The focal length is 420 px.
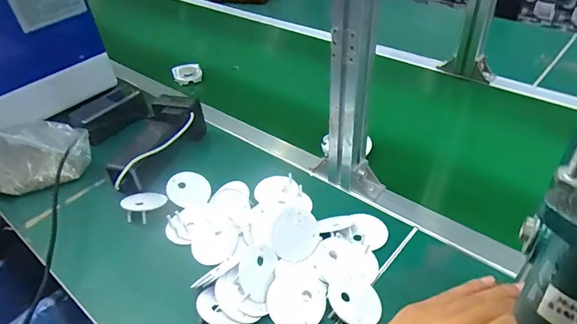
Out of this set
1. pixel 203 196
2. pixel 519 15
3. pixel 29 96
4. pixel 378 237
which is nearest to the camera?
pixel 378 237

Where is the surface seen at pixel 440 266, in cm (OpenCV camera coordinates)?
(18.4, 12.7, 50.4)

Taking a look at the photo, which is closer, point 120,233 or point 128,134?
point 120,233

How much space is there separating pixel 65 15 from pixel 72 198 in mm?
312

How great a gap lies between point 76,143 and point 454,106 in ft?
2.42

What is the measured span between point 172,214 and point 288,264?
177 millimetres

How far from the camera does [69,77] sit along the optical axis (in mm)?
733

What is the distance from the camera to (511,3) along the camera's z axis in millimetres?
2049

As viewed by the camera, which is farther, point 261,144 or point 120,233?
point 261,144

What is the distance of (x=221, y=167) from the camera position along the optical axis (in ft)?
2.27

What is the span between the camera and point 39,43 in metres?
0.69

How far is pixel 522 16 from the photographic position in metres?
2.05

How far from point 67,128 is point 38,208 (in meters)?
0.12

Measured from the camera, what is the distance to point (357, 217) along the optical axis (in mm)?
547

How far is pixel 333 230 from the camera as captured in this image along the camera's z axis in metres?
0.51

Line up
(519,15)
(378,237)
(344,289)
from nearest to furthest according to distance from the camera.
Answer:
1. (344,289)
2. (378,237)
3. (519,15)

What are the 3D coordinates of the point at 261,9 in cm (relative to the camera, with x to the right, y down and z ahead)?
(-8.4, -47.0, 128.5)

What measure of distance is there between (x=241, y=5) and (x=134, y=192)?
0.84m

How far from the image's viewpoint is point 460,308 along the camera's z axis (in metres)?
0.32

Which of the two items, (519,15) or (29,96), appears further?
(519,15)

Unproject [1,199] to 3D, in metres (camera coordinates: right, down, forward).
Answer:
(-0.409, 0.053, 0.594)

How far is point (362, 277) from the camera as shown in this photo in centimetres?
48.1

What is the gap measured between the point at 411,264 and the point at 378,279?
50 mm
